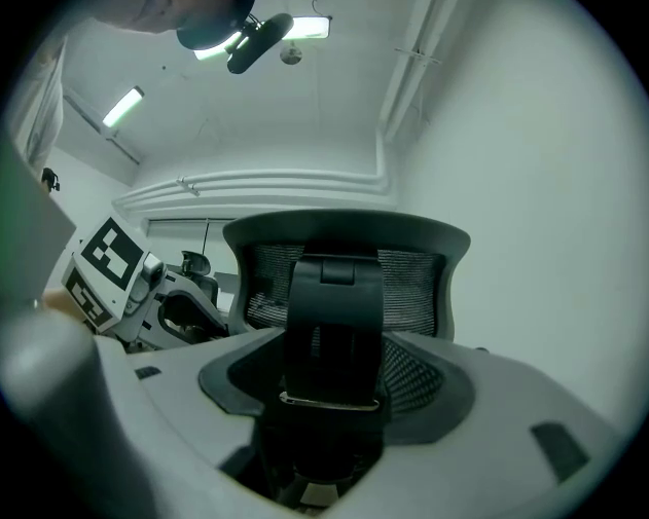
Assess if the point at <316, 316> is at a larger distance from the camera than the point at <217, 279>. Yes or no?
no

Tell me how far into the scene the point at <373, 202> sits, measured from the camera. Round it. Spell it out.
six feet

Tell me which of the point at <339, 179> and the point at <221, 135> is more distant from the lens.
the point at <221, 135>

